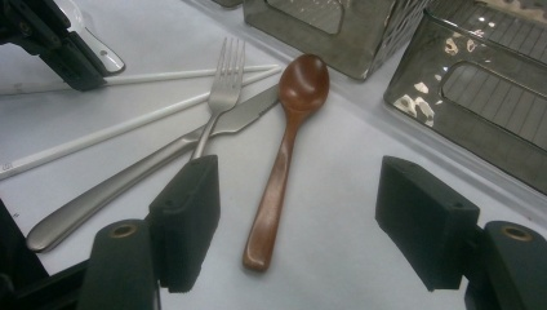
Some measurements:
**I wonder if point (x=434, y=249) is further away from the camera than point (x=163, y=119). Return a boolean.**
False

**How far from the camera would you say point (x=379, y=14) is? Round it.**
0.20 meters

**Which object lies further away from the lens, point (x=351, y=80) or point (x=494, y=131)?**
Point (x=351, y=80)

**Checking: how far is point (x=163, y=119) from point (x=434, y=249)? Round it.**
0.20 meters

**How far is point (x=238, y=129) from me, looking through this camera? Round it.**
0.21 meters

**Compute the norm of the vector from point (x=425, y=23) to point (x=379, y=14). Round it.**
0.04 meters

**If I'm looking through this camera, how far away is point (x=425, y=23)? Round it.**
0.18 meters

